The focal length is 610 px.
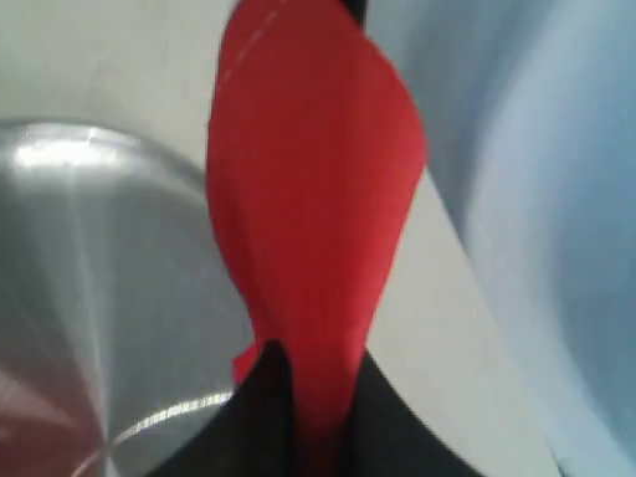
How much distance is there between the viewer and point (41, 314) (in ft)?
0.754

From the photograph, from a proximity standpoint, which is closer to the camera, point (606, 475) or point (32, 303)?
point (32, 303)

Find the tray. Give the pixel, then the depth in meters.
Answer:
(50,271), 0.236 meters

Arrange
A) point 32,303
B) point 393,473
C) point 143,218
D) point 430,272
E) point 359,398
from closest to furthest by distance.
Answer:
point 393,473
point 359,398
point 32,303
point 143,218
point 430,272

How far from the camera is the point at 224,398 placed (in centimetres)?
29.4

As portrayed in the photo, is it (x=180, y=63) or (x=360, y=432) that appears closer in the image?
(x=360, y=432)

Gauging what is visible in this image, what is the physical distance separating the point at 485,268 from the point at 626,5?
47.3 centimetres

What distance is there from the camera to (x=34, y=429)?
0.714 feet

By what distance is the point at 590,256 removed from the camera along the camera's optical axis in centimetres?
98.7

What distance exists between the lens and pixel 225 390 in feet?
0.971

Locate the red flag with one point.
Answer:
[318,209]

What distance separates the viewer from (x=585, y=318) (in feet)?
3.457

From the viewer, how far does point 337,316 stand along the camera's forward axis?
10.1 cm

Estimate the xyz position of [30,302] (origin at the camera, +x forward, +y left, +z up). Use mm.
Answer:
(227, 107, -24)

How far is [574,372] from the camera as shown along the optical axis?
1.123 m

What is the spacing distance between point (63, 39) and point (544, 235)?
88.1 cm

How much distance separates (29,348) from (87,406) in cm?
3.3

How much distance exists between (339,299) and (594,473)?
1.342 m

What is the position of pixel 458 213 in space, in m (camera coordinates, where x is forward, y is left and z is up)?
(1.059, -0.241, 0.044)
